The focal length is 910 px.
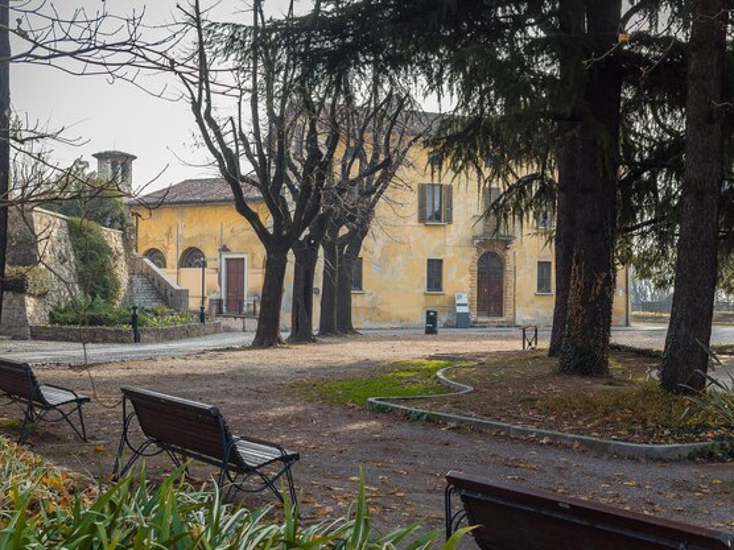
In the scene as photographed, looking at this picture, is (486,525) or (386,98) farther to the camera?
(386,98)

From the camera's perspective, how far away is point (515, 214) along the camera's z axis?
17361mm

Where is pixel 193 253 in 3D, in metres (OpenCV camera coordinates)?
(-8.56, -1.04, 44.76)

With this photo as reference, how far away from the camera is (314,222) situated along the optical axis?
88.9 ft

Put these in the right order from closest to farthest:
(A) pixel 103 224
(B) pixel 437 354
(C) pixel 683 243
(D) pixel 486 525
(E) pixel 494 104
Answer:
(D) pixel 486 525
(C) pixel 683 243
(E) pixel 494 104
(B) pixel 437 354
(A) pixel 103 224

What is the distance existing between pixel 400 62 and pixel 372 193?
13.5 m

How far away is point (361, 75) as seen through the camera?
1420 centimetres

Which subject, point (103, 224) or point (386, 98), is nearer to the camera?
point (386, 98)

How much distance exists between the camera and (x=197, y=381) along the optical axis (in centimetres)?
1499

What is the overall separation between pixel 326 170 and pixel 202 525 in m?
19.5

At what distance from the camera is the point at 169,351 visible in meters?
22.8

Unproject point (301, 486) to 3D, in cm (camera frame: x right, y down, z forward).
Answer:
(-51, 165, 710)

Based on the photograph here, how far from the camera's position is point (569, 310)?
1344cm

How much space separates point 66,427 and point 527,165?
906cm

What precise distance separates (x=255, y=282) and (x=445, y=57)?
29487mm

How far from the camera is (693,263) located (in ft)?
34.7

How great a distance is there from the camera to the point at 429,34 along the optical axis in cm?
1297

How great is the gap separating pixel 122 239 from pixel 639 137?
24782mm

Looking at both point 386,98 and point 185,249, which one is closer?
point 386,98

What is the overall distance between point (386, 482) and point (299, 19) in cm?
845

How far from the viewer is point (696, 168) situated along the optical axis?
10.6 meters

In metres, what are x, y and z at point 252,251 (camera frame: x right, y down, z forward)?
(-5.34, -1.11, 42.44)

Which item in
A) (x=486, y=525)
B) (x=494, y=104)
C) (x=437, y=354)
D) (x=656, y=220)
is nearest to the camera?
(x=486, y=525)
